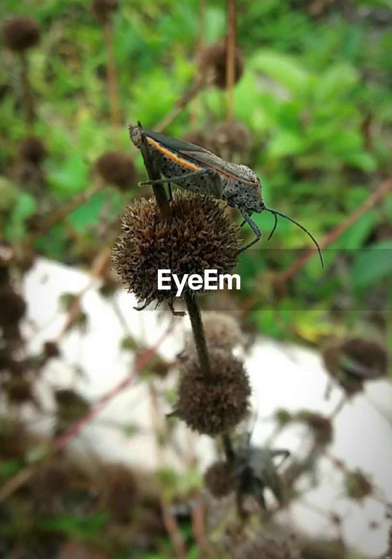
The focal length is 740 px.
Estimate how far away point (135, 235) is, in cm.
10.4
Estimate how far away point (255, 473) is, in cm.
14.1
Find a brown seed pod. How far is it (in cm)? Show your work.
Pixel: (173, 244)
Edges: (113, 264), (235, 224)
Size in pixels = √((235 - 113)² + (264 - 224)²) = 128 px
Actual size ≈ 1.8 cm
Distance from the camera = focal length · actual size / size in pixels = 740 · 1.8 / 128 = 10.4 cm
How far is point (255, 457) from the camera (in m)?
0.143
